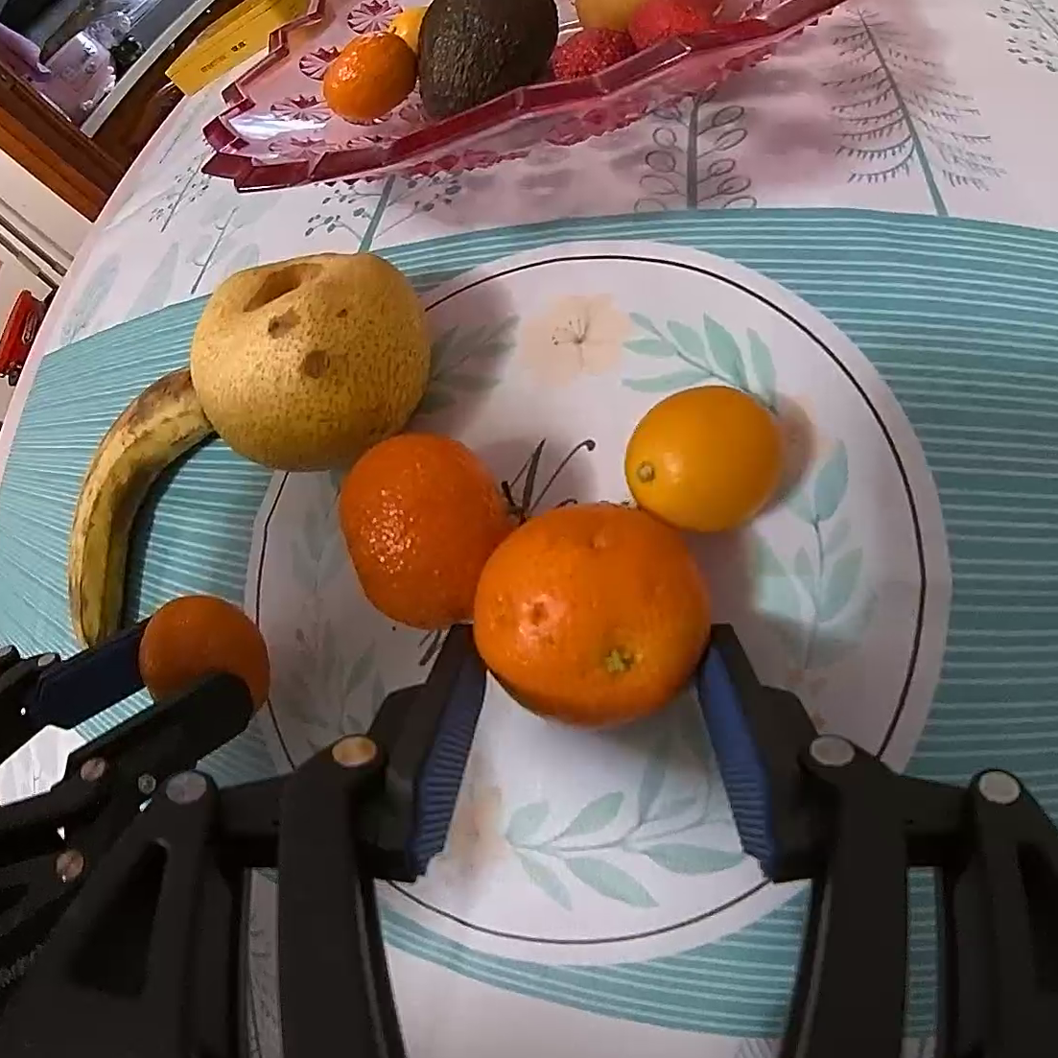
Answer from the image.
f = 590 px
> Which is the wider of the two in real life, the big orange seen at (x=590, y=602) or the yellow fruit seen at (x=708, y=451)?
the big orange
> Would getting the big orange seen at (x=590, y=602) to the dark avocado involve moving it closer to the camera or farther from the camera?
farther
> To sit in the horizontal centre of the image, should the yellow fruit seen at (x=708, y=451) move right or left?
left
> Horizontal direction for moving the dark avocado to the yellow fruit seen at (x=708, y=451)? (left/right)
right
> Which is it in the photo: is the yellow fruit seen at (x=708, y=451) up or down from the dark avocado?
down
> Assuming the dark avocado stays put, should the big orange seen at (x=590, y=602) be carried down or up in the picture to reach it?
up
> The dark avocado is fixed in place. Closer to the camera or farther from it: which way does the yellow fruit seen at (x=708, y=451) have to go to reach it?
farther
